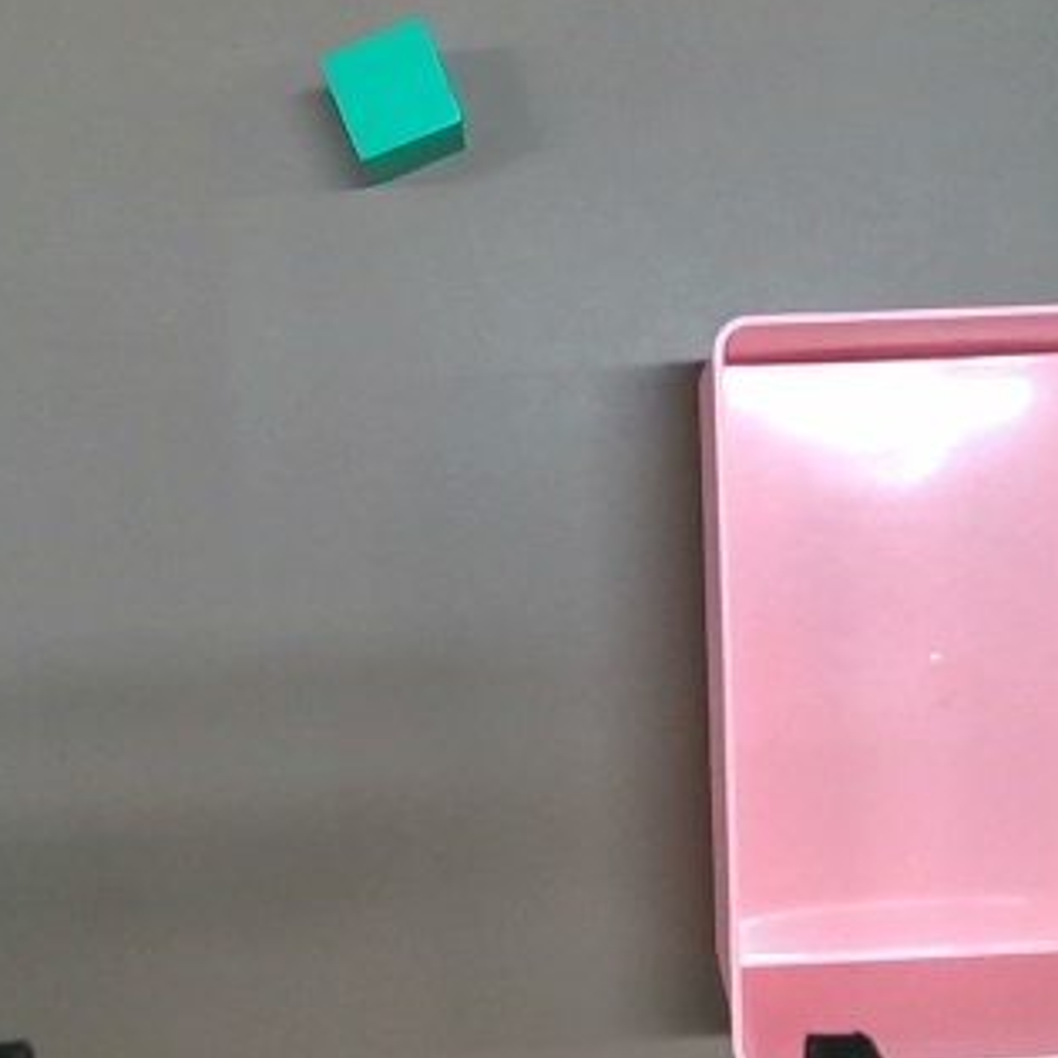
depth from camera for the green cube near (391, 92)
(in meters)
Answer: 0.572 m.
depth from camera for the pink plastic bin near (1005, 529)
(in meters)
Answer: 0.633 m.
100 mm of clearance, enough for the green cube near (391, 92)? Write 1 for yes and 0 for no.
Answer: 1
